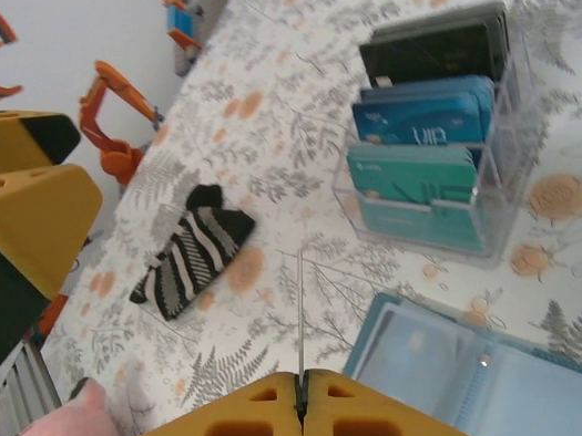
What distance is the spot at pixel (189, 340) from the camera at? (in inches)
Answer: 16.3
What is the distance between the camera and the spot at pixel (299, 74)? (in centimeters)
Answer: 48.0
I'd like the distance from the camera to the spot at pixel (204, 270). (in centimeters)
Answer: 42.8
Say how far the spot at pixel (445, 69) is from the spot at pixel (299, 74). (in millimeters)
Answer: 250
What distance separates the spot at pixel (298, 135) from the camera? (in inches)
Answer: 17.0
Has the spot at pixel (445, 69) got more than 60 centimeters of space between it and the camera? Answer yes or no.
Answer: No.
